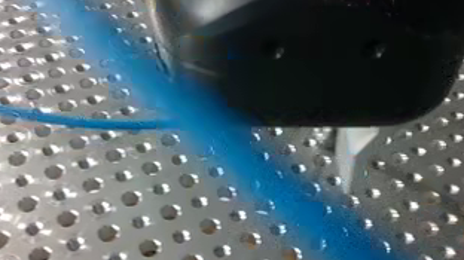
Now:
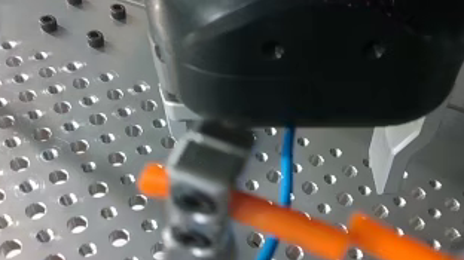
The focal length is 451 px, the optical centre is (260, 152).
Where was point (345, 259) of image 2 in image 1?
hidden
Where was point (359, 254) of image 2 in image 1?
hidden
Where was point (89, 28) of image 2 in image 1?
out of view
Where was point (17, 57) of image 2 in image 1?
out of view
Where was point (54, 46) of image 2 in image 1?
out of view
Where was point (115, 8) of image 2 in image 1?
out of view
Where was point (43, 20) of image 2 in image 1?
out of view
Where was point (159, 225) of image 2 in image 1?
hidden
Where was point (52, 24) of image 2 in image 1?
out of view
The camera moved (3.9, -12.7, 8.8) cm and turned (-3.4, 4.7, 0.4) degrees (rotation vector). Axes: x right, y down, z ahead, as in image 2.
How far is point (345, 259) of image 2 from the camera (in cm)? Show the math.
In image 1: hidden, so can't triangulate
Depth by eye ≈ 22.1 cm
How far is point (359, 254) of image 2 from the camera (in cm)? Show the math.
In image 1: hidden, so can't triangulate
Depth by eye ≈ 22.5 cm
